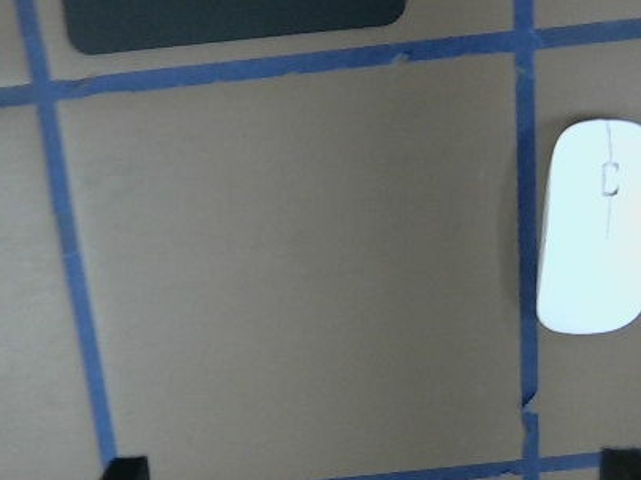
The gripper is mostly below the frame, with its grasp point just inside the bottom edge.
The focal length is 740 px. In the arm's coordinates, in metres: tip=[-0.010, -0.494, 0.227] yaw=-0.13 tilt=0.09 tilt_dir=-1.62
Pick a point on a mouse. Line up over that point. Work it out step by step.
Mouse: at (603, 220)
Where the gripper would land: (336, 226)
Gap right in the picture ≈ 0.133 m
Gap up in the picture ≈ 0.003 m
Picture right, in the arm's axes = (cos(yaw), sin(yaw)) = (cos(-0.13), sin(-0.13)) = (0.992, -0.130)
Picture up, in the arm's axes = (-sin(yaw), cos(yaw)) = (0.130, 0.992)
Move = gap right * picture right + gap up * picture up = 0.133 * (0.992, -0.130) + 0.003 * (0.130, 0.992) = (0.132, -0.014) m
Goal = tip + move = (-0.010, -0.494) + (0.132, -0.014) = (0.122, -0.508) m
Length of the move = sqrt(0.132^2 + (-0.014)^2) = 0.133 m
Lined up already (within 0.02 m)? 0.133 >= 0.02, so no
